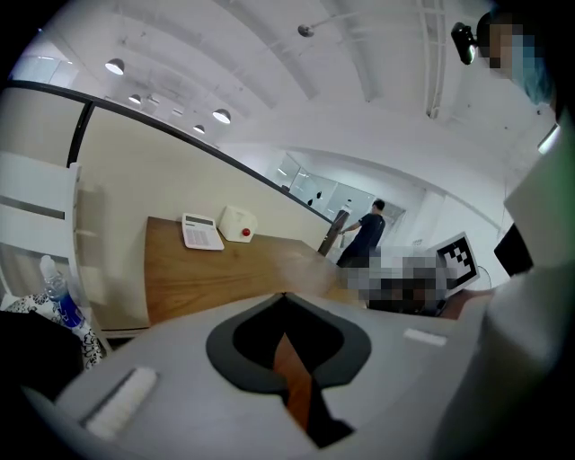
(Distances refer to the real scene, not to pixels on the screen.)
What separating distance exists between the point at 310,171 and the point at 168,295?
4.826 m

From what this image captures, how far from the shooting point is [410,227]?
9.040 feet

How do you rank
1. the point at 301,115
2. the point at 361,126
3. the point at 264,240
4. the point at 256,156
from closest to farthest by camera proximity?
the point at 264,240 < the point at 361,126 < the point at 301,115 < the point at 256,156

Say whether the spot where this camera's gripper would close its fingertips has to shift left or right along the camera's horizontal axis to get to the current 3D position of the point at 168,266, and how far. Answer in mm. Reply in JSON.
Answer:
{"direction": "left", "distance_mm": 247}

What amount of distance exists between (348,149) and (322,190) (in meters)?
2.167

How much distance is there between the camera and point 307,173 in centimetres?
461.0

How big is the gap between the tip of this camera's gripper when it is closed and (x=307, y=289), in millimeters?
358

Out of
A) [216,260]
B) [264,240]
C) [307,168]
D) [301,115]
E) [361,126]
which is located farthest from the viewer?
[307,168]

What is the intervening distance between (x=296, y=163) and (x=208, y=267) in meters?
4.611

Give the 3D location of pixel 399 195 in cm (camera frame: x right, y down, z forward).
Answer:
(294.9, -85.9, 284.6)

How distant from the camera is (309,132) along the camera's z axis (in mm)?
2615

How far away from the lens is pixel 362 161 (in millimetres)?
2062

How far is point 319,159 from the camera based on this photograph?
363.9cm

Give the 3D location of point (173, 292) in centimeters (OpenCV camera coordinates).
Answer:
(-19.3, 11.1, 18.4)

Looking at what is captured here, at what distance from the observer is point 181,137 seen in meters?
0.291

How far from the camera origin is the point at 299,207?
87.0 centimetres

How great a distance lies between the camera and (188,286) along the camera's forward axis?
0.215m

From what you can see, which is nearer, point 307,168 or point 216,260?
point 216,260

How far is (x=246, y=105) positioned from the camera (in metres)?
2.991

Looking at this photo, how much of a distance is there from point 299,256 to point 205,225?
48.0 cm

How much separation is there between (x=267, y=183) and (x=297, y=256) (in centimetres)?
39.4

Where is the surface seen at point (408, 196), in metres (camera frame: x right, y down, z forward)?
(3.125, -0.822, 2.698)

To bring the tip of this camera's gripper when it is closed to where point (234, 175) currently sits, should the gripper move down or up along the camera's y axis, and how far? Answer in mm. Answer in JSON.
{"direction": "up", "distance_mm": 252}

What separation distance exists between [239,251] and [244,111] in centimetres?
474.5

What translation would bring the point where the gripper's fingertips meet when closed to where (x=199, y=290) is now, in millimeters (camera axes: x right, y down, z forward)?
(-173, 66, 112)

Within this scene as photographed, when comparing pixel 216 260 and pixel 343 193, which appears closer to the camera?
pixel 216 260

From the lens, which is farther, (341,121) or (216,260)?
(341,121)
